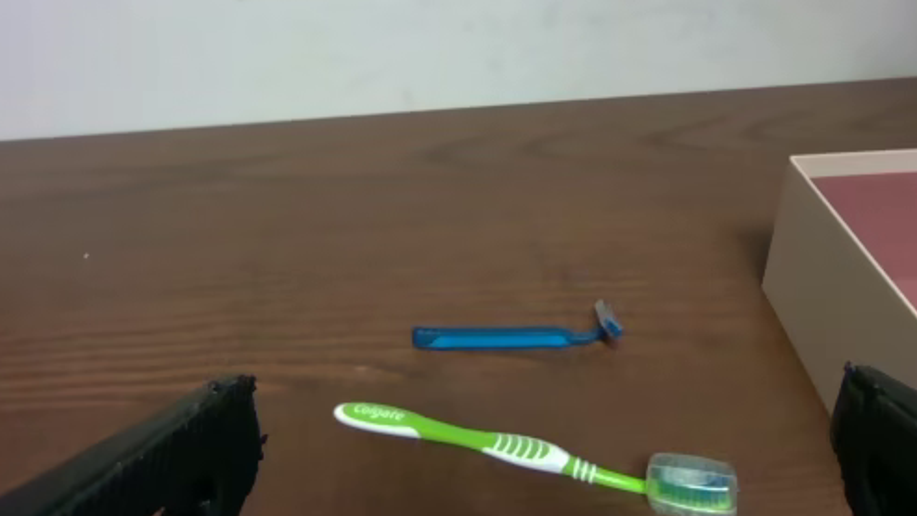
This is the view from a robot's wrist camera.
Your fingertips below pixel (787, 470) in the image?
No.
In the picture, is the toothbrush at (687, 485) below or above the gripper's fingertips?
Below.
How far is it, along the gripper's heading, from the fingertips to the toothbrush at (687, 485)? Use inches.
3.8 in.
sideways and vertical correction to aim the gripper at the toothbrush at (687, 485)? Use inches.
Right by 2.5 in, then down by 5.7 in.
